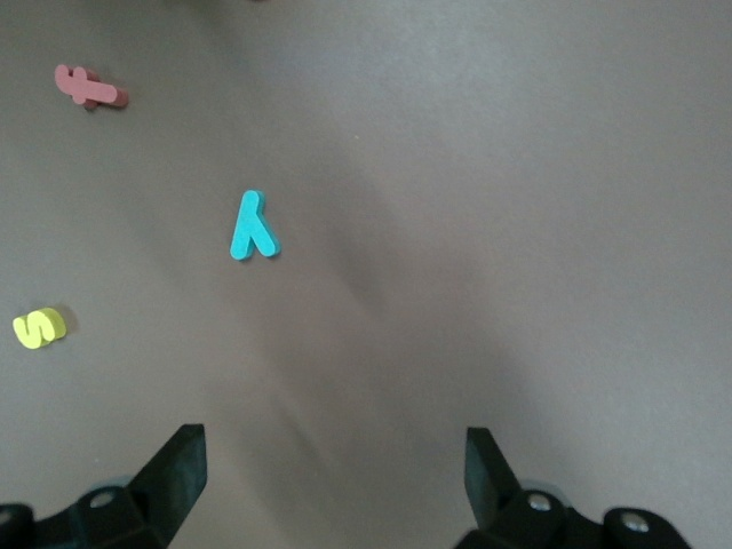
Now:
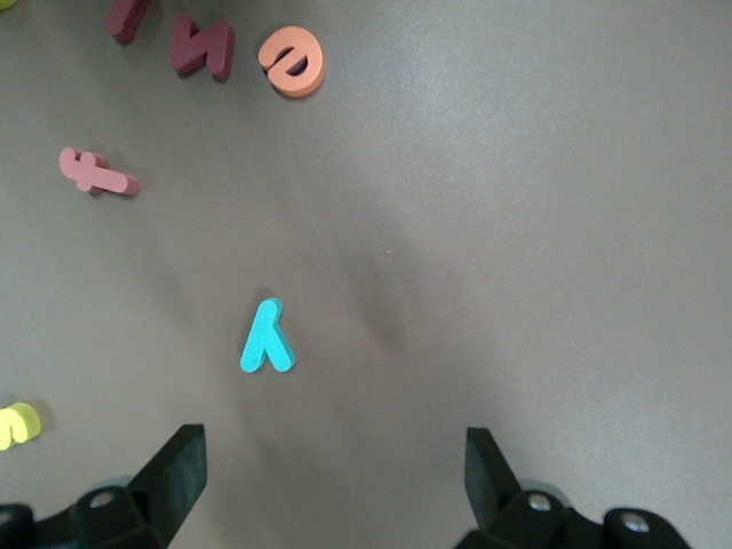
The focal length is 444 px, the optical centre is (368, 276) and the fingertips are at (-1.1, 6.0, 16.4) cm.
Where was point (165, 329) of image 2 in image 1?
[162, 228]
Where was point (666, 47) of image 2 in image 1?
out of view
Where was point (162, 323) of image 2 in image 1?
[160, 222]
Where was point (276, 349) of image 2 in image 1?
[262, 236]
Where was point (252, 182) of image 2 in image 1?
[228, 84]
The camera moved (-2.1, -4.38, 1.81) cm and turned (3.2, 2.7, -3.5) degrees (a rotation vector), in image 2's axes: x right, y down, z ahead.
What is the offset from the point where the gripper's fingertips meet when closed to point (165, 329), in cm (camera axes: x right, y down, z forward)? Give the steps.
Match in image 1: (162, 228)
Lens distortion: small
Corrected for the turn = (162, 228) rotated by (-3.2, -2.7, 3.5) degrees = (140, 239)
Shift in y = 239 - 329 = -90 px
Pixels from centre = 239 - 276 = -37 px
Depth = (focal length * move down - pixels from centre * move ahead) / shift = (444 * (-4.38) - (-37) * 1.81) / (-90) = (-1944.72 - (-66.97)) / (-90) = -1877.75 / (-90) = 20.9 cm
Right of the camera = (x - centre x) * depth / focal length = (165 - 368) * 20.9 / 444 = -9.6 cm
Down from the camera = (y - centre y) * depth / focal length = (329 - 276) * 20.9 / 444 = 2.5 cm
From the fingertips = (right, down, depth) - fingertips = (-9.6, 2.5, 20.9) - (-1.1, 6.0, 16.4) = (-8.5, -3.5, 4.5) cm
Between the fingers? no
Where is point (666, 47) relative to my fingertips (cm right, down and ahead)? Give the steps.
Match in image 1: out of view, so can't triangulate
Estimated depth: about 17.6 cm
Right of the camera: about 11.9 cm
Down from the camera: about -9.2 cm
From the fingertips = (right, down, depth) - fingertips = (11.9, -9.2, 17.6) - (-1.1, 6.0, 16.4) = (13.0, -15.2, 1.2) cm
Between the fingers? no
